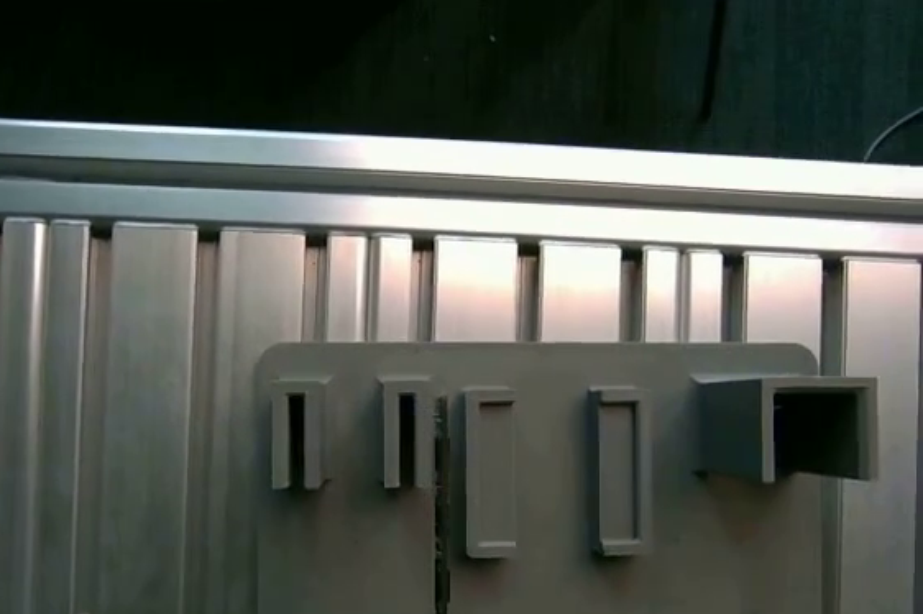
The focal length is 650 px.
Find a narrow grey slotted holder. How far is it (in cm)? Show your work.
Location: (636, 480)
Opposite edges: (258, 562), (821, 562)
Size in pixels = 821 - 258 = 563 px
Actual size ≈ 20.8 cm
Depth = focal length · actual size / size in pixels = 650 · 20.8 / 563 = 24.0 cm
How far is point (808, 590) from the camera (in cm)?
24.0
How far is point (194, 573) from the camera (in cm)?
23.6
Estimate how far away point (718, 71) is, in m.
1.102
